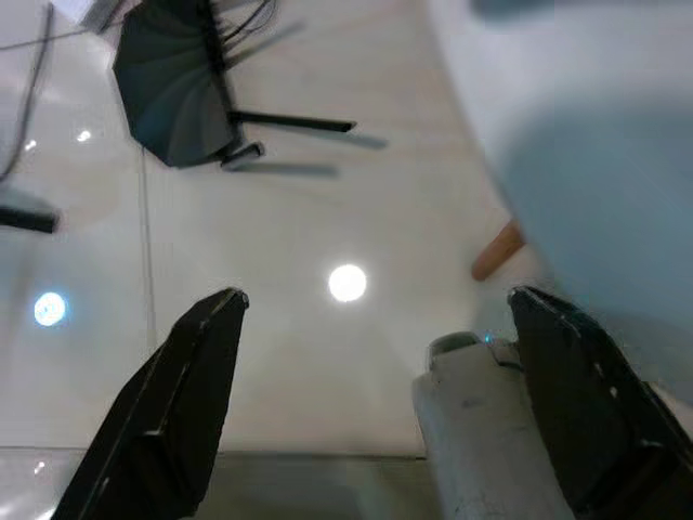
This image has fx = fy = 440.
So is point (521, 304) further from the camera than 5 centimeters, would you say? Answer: yep
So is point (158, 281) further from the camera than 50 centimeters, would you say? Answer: yep
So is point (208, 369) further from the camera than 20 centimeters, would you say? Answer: nope
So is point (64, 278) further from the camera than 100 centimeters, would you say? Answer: nope
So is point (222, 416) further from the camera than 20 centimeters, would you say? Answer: nope
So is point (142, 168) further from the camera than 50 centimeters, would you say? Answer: yep
